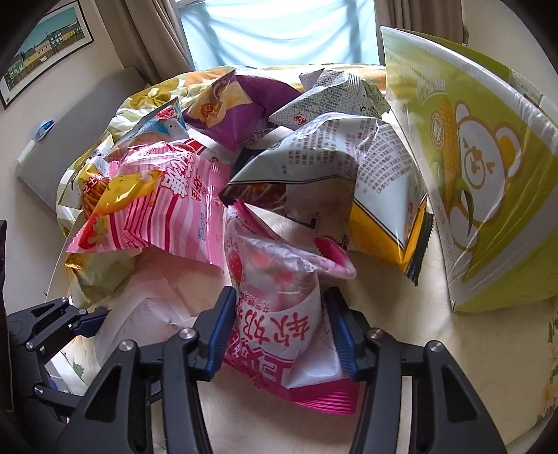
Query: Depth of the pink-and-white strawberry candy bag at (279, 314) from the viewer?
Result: about 3.4 inches
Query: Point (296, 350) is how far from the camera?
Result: about 3.4 inches
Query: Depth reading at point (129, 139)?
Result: about 6.5 inches
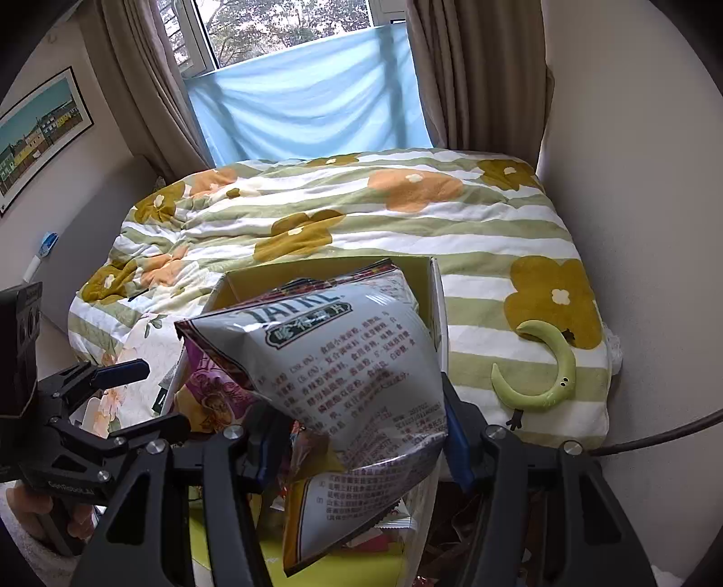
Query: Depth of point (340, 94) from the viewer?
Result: about 40.0 inches
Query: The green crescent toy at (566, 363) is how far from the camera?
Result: about 15.9 inches
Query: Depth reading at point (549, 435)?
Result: about 14.7 inches
